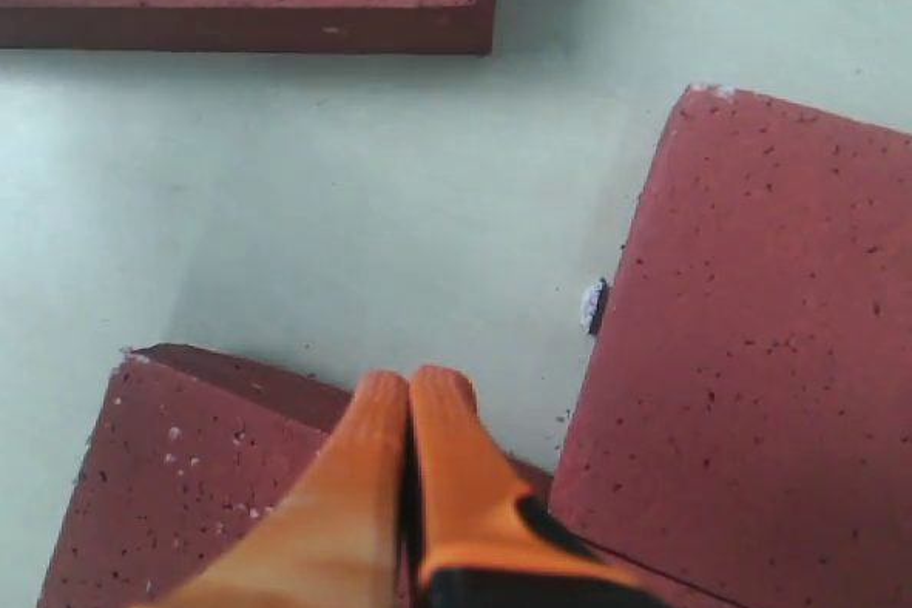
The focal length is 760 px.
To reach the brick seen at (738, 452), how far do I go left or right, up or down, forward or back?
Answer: Right: 7.9 centimetres / down: 4.5 centimetres / forward: 5.2 centimetres
